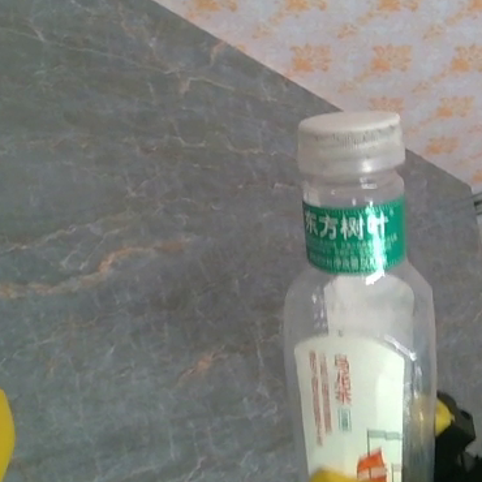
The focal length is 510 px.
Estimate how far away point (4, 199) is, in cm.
34.8
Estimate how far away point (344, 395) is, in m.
0.201
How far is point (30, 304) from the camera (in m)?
0.340
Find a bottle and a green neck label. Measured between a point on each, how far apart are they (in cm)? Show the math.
Bottle: at (362, 353), depth ≈ 19.4 cm
Green neck label: at (353, 236), depth ≈ 19.1 cm
Difference in the image plane ≈ 4.5 cm
Depth difference = 19.4 - 19.1 = 0.3 cm
Straight-line distance = √(difference in the image plane² + depth difference²) = √(4.5² + 0.3²) = 4.5 cm
